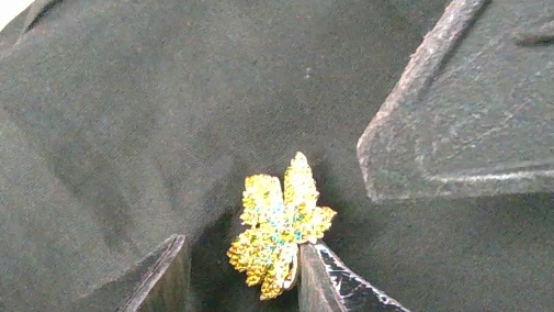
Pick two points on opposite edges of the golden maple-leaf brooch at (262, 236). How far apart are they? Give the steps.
Actual size ≈ 3.2 cm
Edges: (227, 255), (318, 206)
Apparent size = √((318 - 227)² + (255 - 206)²) = 103 px
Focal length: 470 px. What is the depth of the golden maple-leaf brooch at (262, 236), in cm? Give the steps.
Distance from the camera = focal length · actual size / apparent size = 470 · 3.2 / 103 = 14.6 cm
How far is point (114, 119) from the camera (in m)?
0.162
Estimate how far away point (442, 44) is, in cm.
6.9
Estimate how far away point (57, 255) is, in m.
0.156
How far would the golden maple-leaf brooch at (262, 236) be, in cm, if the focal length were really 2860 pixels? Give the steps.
Distance from the camera = focal length · actual size / apparent size = 2860 · 3.2 / 103 = 88.9 cm
